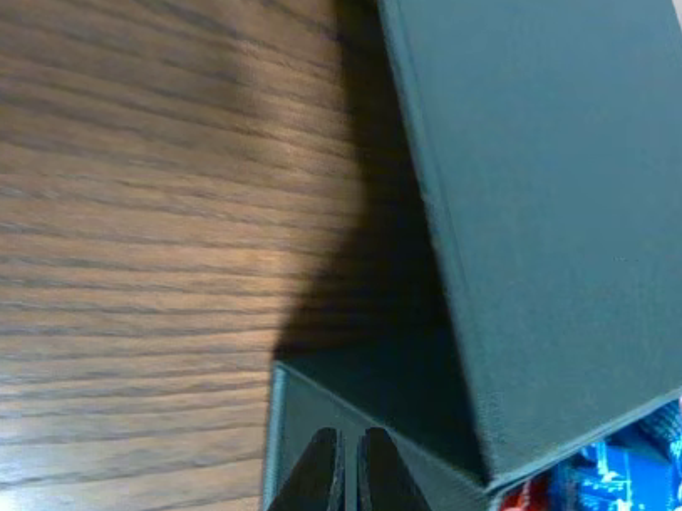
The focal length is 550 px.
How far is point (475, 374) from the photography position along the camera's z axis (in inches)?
4.25

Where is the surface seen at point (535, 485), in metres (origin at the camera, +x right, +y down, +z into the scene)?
(0.064, 0.075, 0.176)

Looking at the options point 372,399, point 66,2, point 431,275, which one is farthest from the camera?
point 431,275

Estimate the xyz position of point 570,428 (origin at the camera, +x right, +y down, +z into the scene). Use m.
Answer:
(0.051, 0.039, 0.120)

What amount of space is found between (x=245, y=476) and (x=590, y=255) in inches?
4.81

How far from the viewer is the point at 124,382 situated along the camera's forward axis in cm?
14.1

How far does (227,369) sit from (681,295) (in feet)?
0.465

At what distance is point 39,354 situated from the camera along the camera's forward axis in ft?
0.415

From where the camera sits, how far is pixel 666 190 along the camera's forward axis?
183 millimetres

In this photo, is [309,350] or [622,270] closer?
[622,270]

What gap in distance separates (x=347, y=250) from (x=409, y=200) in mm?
31

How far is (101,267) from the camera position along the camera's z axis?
13.1 cm

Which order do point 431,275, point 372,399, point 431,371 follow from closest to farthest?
point 372,399
point 431,371
point 431,275

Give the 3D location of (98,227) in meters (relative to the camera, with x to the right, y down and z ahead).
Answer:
(-0.057, -0.007, 0.129)

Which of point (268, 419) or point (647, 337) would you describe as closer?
point (647, 337)

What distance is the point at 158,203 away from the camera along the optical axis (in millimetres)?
137

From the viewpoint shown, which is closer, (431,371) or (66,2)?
(66,2)

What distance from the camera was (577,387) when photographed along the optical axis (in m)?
0.125

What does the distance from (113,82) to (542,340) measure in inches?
4.49

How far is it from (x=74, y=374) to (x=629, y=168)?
0.564 ft

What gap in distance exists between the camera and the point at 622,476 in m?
0.160

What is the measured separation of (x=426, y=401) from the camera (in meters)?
0.144

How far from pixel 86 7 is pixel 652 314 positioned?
0.543 feet
